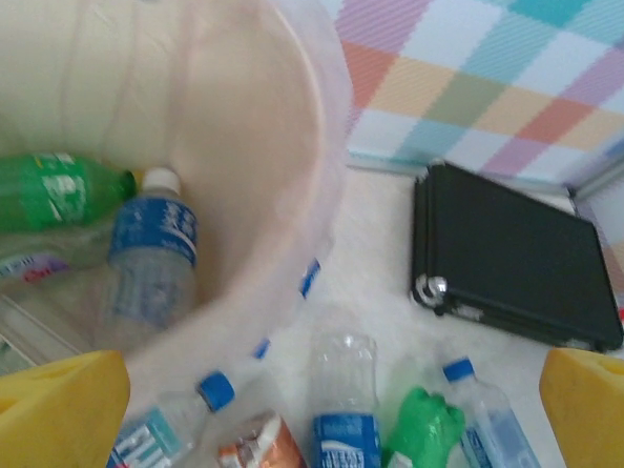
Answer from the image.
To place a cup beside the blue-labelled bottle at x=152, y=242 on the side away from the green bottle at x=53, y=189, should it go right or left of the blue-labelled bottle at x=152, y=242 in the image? Right
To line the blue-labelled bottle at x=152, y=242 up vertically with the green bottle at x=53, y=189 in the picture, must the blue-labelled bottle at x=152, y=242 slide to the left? Yes
